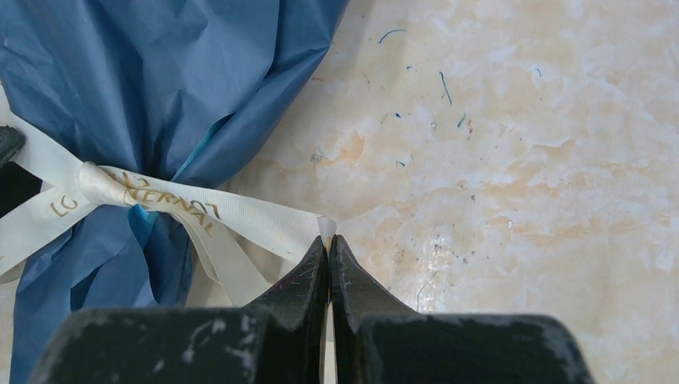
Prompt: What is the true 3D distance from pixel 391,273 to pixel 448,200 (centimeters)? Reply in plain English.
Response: As the crow flies, pixel 391,273 to pixel 448,200 is 6.3 centimeters.

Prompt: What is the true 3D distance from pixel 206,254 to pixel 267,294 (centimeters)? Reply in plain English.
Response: As the crow flies, pixel 206,254 to pixel 267,294 is 12.5 centimeters.

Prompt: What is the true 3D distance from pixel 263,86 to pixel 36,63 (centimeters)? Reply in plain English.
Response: As the crow flies, pixel 263,86 to pixel 36,63 is 13.0 centimeters.

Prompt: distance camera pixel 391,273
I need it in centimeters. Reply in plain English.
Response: Seen from the camera, pixel 391,273 lies at a depth of 23.3 centimeters.

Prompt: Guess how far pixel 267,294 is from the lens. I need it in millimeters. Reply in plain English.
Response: The distance from the camera to pixel 267,294 is 85 millimeters.

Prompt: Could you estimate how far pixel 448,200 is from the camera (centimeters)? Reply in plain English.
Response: In this image, the depth of pixel 448,200 is roughly 23.5 centimeters.

